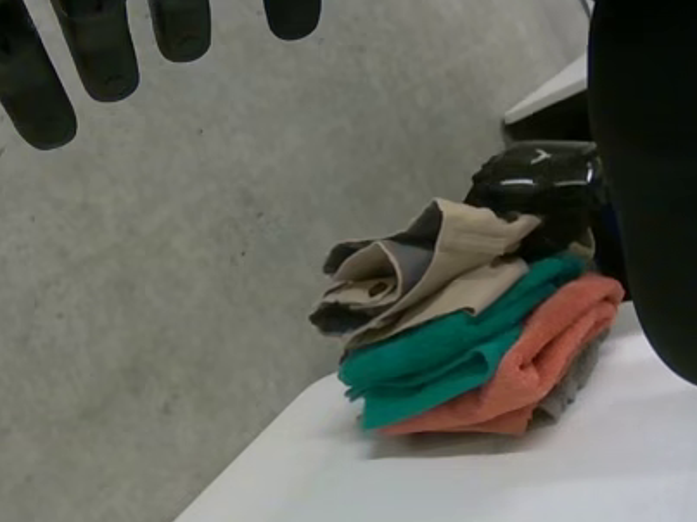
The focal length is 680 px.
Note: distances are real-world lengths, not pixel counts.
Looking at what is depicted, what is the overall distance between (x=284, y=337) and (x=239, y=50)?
44.8 cm

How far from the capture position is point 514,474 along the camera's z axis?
1.673 ft

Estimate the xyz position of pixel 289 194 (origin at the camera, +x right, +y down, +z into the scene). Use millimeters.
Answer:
(-91, -101, 1048)

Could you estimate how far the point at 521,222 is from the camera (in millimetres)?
584

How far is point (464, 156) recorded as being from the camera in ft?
4.976

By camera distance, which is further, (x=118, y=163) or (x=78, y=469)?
(x=118, y=163)

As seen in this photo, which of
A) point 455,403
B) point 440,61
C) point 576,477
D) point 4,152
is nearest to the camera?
point 576,477

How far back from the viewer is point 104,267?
769 millimetres

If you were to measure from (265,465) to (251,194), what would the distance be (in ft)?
1.323

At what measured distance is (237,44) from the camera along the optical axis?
1.052 m

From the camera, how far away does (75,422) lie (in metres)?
0.690

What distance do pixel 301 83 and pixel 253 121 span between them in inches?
6.20

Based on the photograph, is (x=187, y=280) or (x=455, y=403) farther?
(x=187, y=280)

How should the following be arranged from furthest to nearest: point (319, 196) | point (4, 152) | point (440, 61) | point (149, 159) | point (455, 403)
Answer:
point (440, 61) > point (319, 196) > point (149, 159) > point (4, 152) > point (455, 403)

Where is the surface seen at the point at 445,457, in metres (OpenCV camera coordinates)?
(0.083, 0.170, 0.582)

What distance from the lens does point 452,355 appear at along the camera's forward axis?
56.1 cm

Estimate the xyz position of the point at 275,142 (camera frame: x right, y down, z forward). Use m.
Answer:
(-0.113, -0.182, 1.056)

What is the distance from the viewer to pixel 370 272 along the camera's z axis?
0.622m

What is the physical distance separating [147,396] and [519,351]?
0.441m

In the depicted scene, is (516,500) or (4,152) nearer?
(516,500)

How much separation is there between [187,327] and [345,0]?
2.551 feet

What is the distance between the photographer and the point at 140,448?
73.9 centimetres

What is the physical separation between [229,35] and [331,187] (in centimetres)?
28.4
